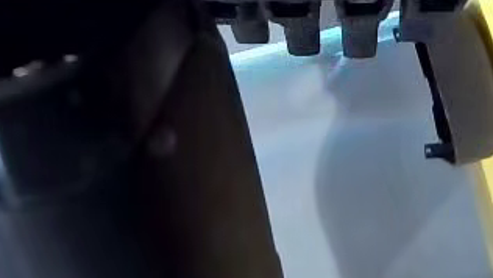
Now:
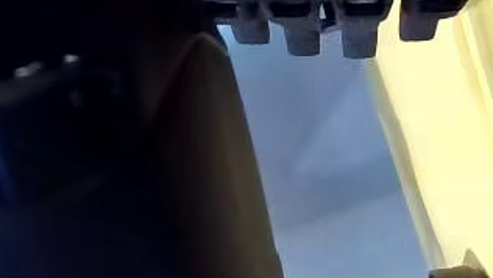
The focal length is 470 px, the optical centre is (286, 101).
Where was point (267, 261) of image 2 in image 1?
on the gripper
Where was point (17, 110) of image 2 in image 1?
on the gripper
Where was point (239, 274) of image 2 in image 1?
on the gripper
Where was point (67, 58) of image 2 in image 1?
on the gripper
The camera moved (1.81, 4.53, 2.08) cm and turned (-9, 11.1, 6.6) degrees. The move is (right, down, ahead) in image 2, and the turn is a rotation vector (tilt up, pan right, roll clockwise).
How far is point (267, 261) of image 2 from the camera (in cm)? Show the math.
In image 1: it moves with the camera, so can't triangulate
Depth ≈ 7.7 cm
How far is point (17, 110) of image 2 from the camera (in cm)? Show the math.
In image 1: it moves with the camera, so can't triangulate
Depth ≈ 4.5 cm
